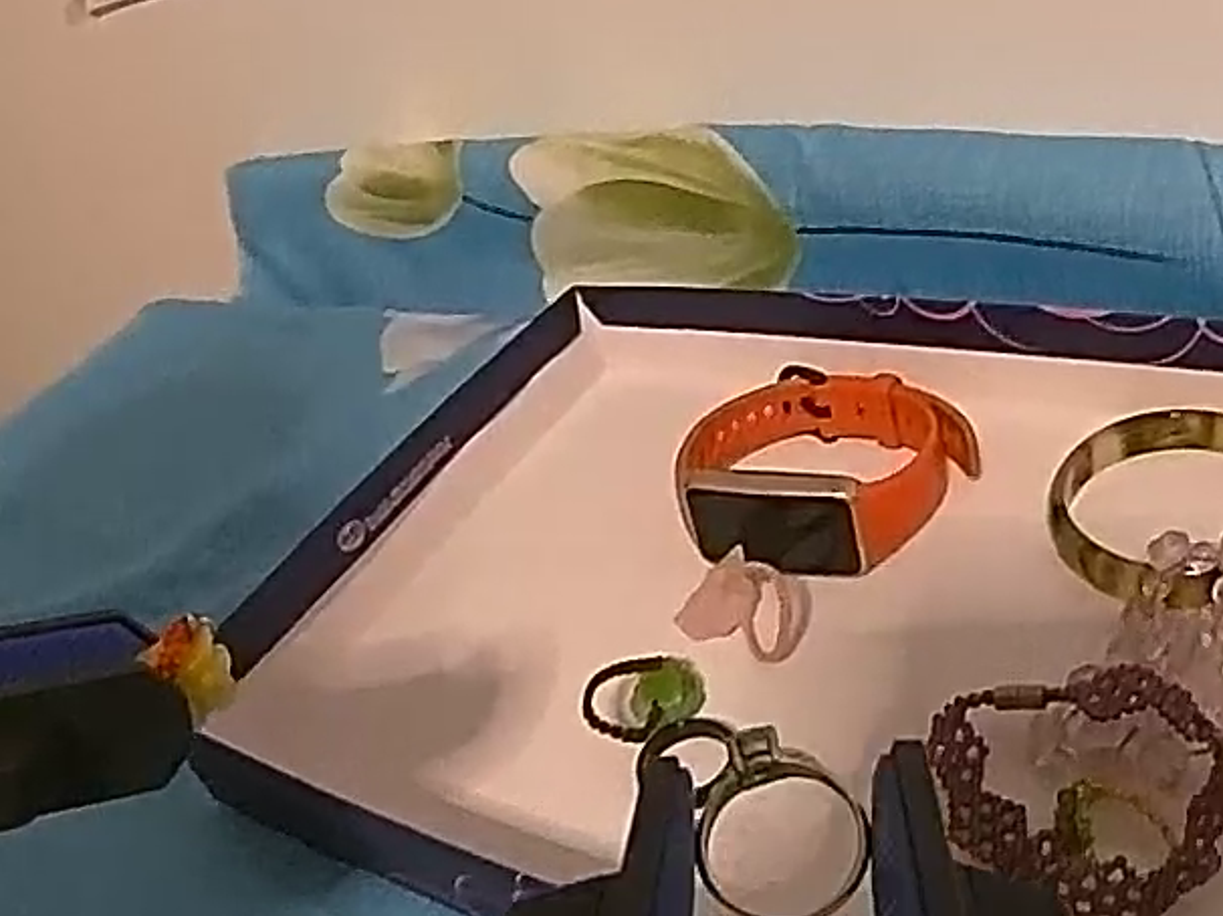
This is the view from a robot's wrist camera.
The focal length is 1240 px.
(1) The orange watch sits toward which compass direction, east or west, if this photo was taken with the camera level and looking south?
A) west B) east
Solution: A) west
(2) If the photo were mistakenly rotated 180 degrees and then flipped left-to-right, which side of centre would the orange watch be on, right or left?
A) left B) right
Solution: B) right
